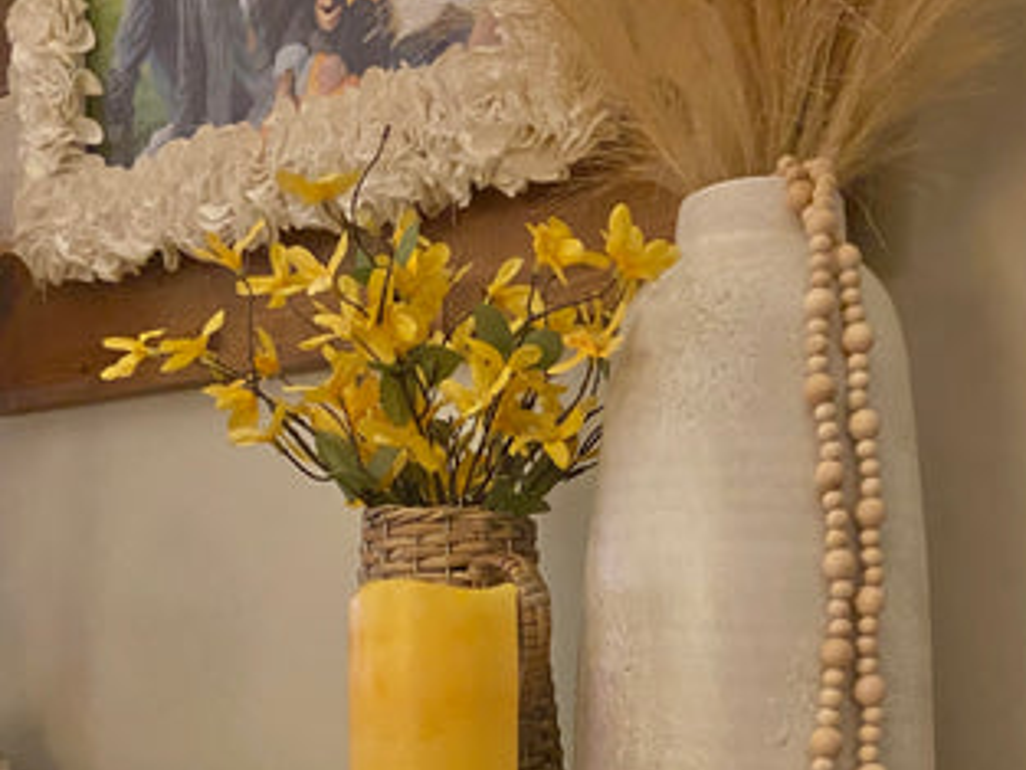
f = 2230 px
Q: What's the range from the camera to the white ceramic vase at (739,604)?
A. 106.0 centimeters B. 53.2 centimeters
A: A. 106.0 centimeters
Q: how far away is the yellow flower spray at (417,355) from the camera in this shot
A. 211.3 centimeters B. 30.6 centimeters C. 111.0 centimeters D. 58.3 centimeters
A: C. 111.0 centimeters
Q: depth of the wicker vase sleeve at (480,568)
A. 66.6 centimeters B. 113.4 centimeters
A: B. 113.4 centimeters
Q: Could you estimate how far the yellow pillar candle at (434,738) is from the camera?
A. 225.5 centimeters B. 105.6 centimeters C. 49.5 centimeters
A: B. 105.6 centimeters
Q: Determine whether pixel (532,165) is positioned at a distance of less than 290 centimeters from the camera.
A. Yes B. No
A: A. Yes
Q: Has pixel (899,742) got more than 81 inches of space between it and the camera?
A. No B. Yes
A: A. No
